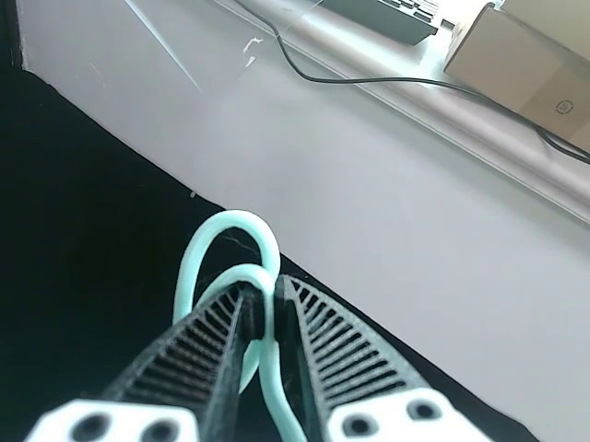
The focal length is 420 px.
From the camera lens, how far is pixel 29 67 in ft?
1.992

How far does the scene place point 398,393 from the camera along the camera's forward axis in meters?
0.082

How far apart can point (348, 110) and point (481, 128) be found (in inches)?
4.43

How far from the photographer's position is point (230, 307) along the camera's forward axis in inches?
4.71

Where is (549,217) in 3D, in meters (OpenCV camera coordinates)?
(0.197, 0.002, 0.322)

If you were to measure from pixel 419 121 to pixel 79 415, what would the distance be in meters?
0.313

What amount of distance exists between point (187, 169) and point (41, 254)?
0.189 metres

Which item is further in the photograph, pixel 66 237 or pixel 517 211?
pixel 66 237

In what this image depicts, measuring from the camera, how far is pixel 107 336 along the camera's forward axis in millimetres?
402

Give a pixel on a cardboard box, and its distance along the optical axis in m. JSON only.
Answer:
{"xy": [525, 64], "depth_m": 0.283}

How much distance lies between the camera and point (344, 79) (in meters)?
0.346

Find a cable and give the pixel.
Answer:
[387,79]

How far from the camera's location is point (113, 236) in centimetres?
48.0

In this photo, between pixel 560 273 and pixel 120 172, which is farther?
pixel 120 172

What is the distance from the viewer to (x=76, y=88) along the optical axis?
57.4cm

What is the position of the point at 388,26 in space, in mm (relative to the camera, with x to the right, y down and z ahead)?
(78, -155, 343)

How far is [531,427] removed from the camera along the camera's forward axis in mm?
449

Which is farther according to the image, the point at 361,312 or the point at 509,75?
the point at 361,312

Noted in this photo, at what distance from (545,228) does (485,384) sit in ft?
0.686
